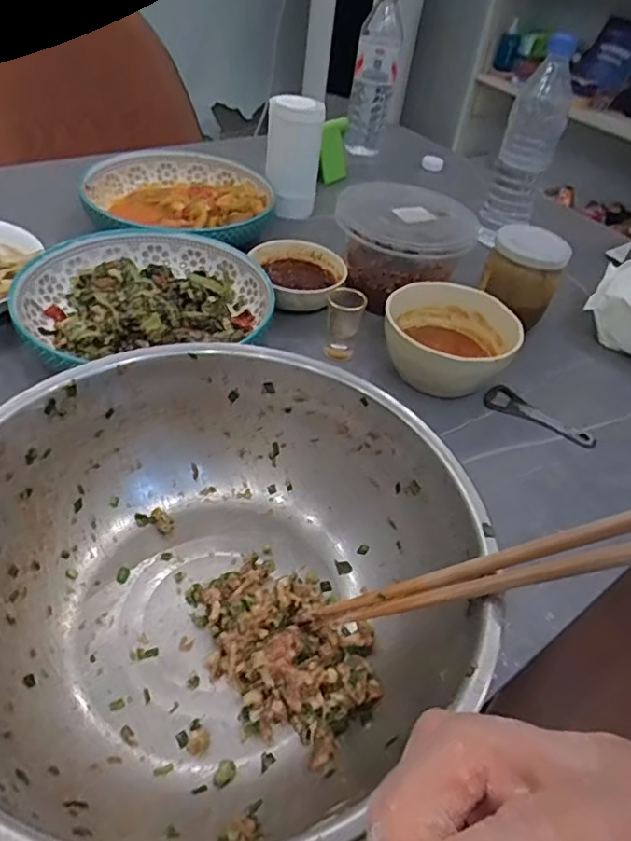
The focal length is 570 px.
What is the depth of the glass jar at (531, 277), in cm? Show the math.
Edges: (565, 241), (524, 329)
Actual size ≈ 10.0 cm
Apparent size = sqrt((565 - 524)^2 + (329 - 241)^2) = 97 px
Distance from the camera = focal length * actual size / apparent size = 570 * 10.0 / 97 = 58.8 cm
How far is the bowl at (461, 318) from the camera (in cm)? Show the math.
Edges: (384, 339), (524, 339)
Actual size ≈ 12.6 cm
Apparent size = 524 - 384 = 140 px
Distance from the camera = focal length * actual size / apparent size = 570 * 12.6 / 140 = 51.3 cm
